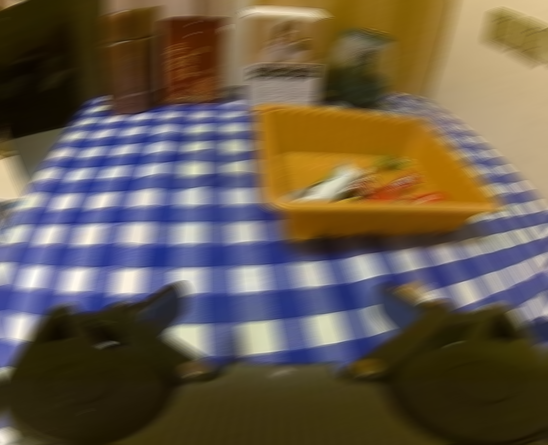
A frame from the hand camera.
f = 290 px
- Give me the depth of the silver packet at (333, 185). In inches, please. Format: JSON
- {"answer_in": 12.5}
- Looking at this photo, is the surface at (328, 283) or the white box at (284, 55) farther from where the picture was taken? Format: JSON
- {"answer": "white box at (284, 55)"}
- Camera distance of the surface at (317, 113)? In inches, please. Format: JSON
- {"answer_in": 14.9}
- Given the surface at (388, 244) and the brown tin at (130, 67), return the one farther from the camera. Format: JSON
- {"answer": "brown tin at (130, 67)"}
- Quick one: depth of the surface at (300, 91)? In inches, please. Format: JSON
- {"answer_in": 19.1}
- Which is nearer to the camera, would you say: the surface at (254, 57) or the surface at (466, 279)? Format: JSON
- {"answer": "surface at (466, 279)"}
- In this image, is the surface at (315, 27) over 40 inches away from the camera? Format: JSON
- {"answer": false}
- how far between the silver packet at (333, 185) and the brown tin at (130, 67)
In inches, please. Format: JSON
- {"answer_in": 15.5}
